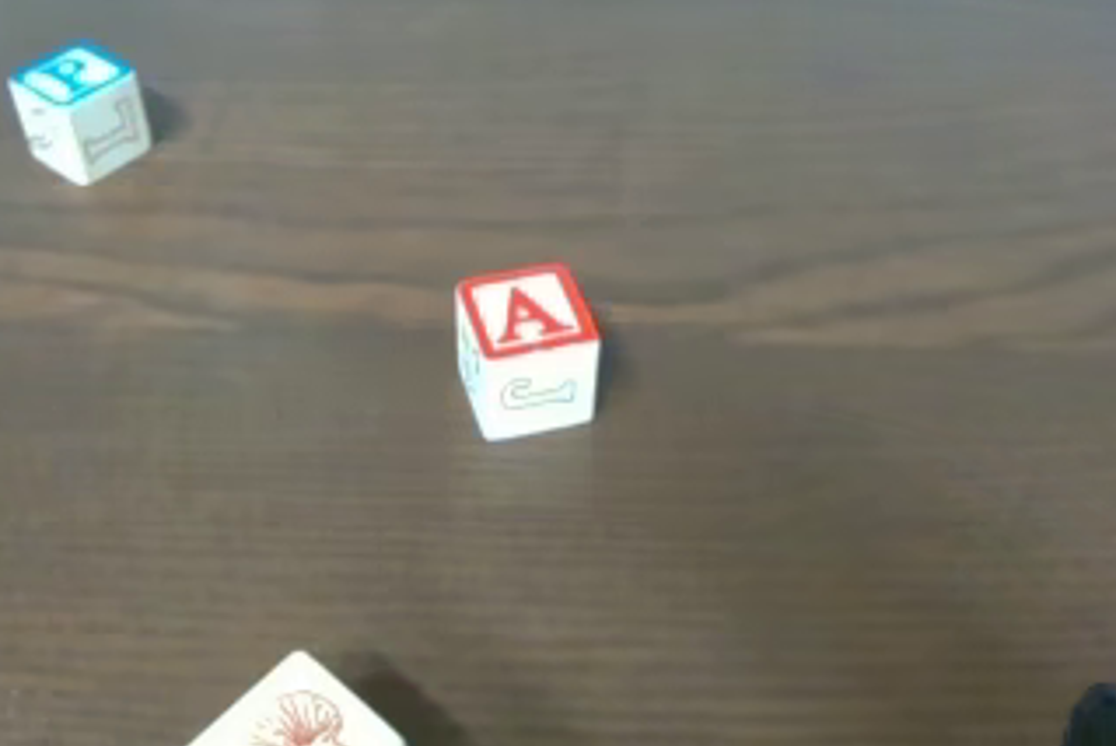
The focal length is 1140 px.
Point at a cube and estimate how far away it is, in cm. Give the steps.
Pixel: (526, 337)
Edge pixels: (513, 272), (544, 430)
Apparent size = √((544 − 513)² + (430 − 272)²) = 161 px
Real size ≈ 4.1 cm
Distance from the camera = focal length × real size ÷ apparent size = 1140 × 4.1 ÷ 161 = 29.0 cm
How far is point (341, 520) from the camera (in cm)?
27.7
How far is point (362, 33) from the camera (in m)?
0.44
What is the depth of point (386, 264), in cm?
34.3
